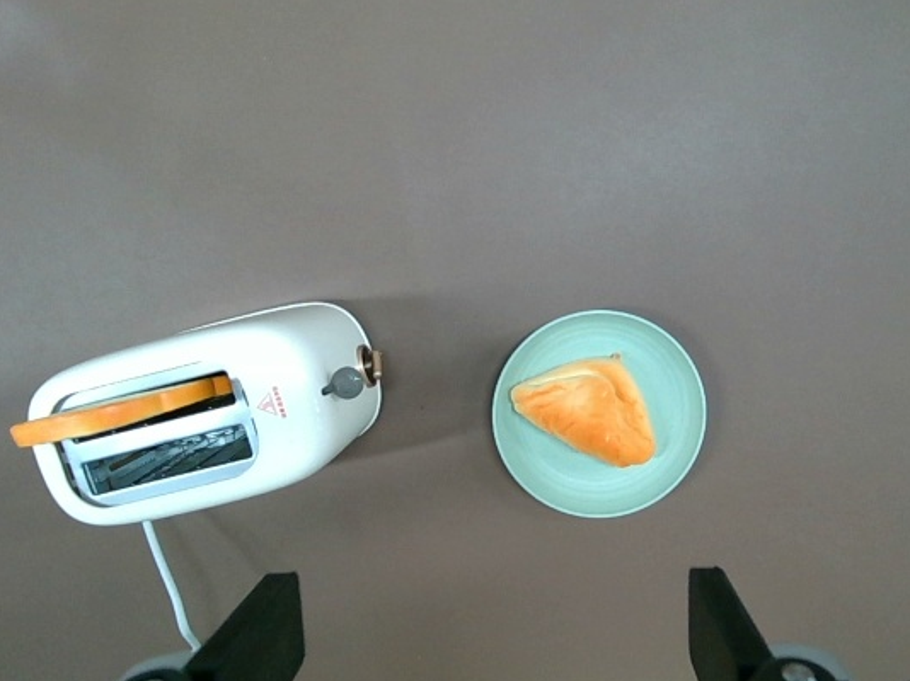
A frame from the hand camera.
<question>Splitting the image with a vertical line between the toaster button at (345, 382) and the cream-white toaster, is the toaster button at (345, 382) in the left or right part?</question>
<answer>Right</answer>
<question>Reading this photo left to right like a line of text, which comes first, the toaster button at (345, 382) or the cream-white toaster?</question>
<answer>The cream-white toaster</answer>
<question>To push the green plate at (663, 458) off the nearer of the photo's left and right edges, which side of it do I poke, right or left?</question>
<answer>Left</answer>
